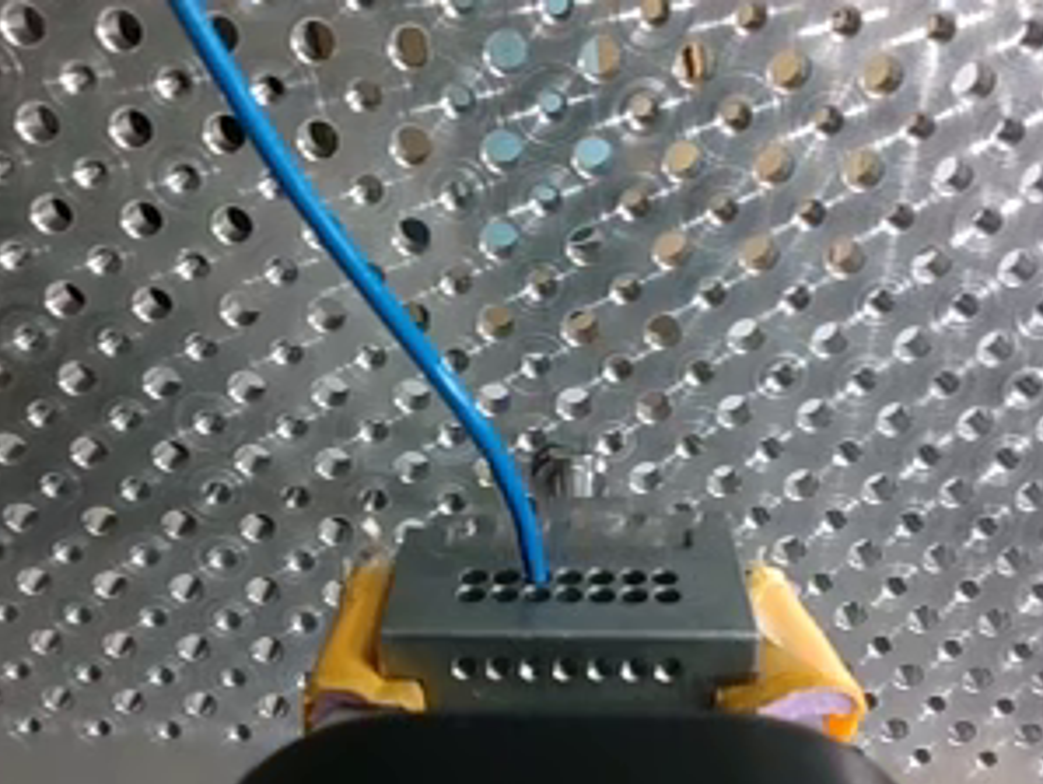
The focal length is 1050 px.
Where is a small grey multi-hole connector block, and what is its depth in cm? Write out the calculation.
Pixel: (628, 638)
Opposite edges: (390, 605), (747, 605)
Span in the image = 747 − 390 = 357 px
Actual span ≈ 4.0 cm
Depth = focal length × actual span / span in the image = 1050 × 4.0 / 357 = 11.8 cm
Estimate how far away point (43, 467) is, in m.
0.273
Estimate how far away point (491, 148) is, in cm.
23.6
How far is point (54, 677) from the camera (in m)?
0.305
